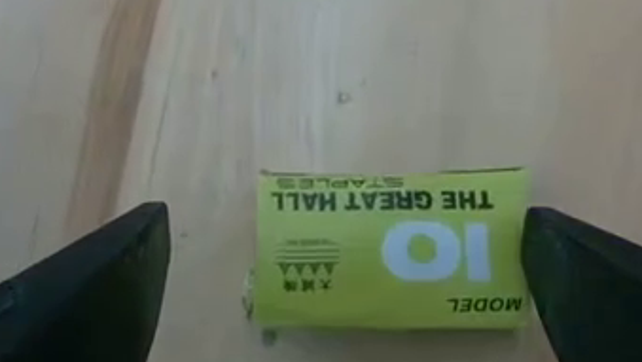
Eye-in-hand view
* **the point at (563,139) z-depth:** 12.4 centimeters.
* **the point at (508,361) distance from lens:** 11.7 centimeters.
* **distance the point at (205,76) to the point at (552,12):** 7.5 centimeters.
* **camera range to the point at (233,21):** 13.2 centimeters.
